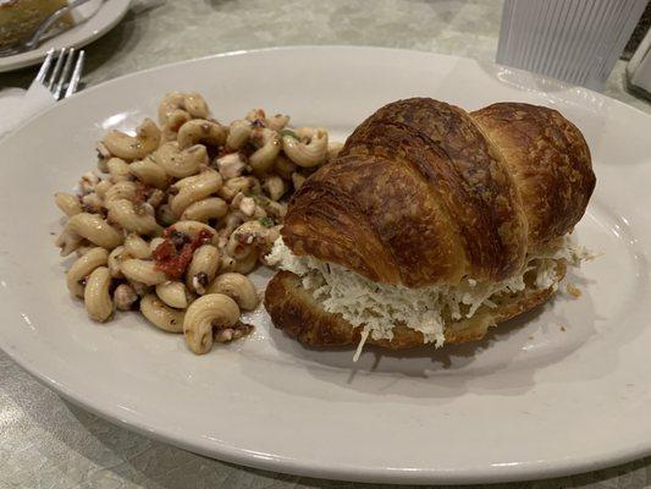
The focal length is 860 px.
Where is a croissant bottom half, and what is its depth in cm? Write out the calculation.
Pixel: (341, 331)
Endpoints: (272, 317), (553, 292)
Apparent span = sqrt((553 - 272)^2 + (317 - 292)^2) = 282 px
Actual span ≈ 12.0 cm
Distance from the camera = focal length * actual span / apparent span = 860 * 12.0 / 282 = 36.6 cm
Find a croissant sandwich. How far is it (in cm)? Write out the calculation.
Pixel: (431, 225)
Endpoints: (265, 303), (588, 152)
Apparent span = sqrt((588 - 265)^2 + (303 - 152)^2) = 357 px
Actual span ≈ 14.5 cm
Distance from the camera = focal length * actual span / apparent span = 860 * 14.5 / 357 = 34.9 cm
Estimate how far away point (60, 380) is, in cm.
33.7
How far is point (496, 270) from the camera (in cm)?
34.4
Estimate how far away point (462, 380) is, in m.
0.356
